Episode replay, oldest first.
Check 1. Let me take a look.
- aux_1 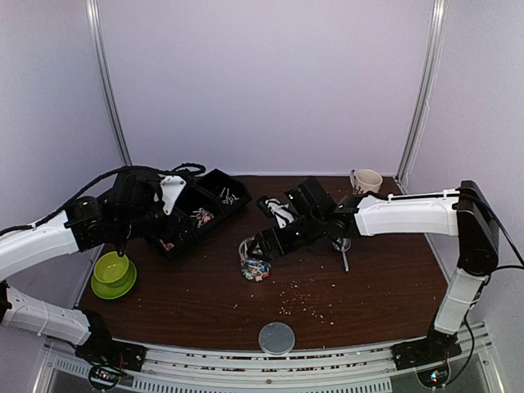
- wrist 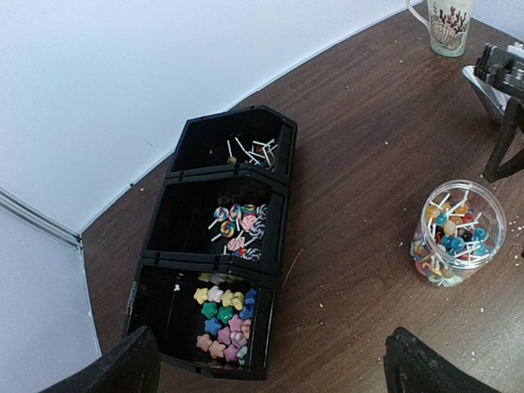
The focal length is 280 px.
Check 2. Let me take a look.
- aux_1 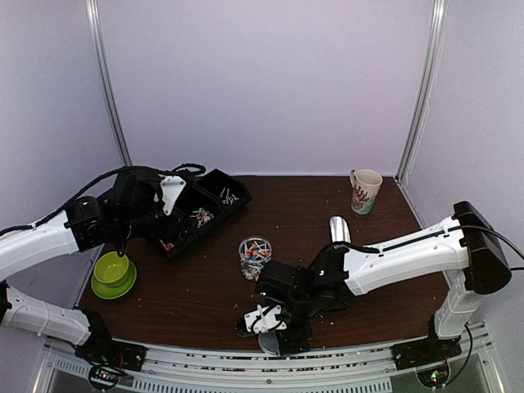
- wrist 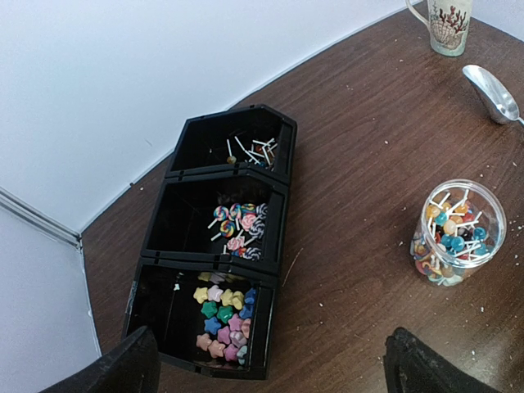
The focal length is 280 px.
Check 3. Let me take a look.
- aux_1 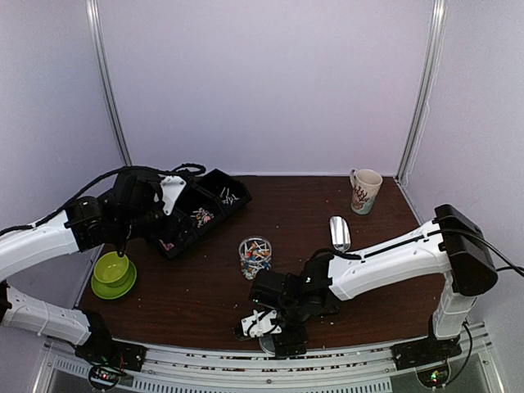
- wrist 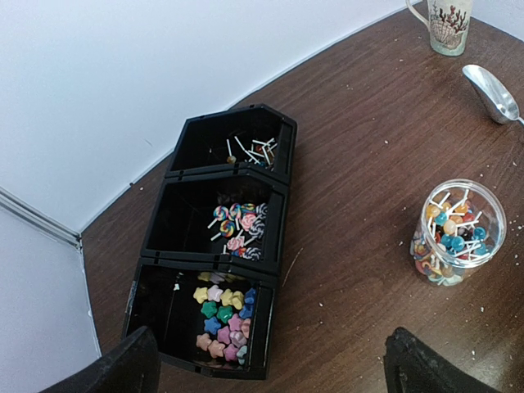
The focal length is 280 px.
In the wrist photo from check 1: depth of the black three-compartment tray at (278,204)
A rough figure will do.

351 mm from the camera.

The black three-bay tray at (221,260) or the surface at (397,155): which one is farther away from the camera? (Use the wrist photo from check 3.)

The surface at (397,155), by depth.

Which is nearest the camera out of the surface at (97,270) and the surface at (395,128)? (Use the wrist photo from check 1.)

The surface at (395,128) is in front.

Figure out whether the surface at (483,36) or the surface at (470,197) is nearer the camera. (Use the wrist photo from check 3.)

That would be the surface at (470,197).

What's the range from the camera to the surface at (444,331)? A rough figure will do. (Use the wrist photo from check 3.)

241 mm or so.

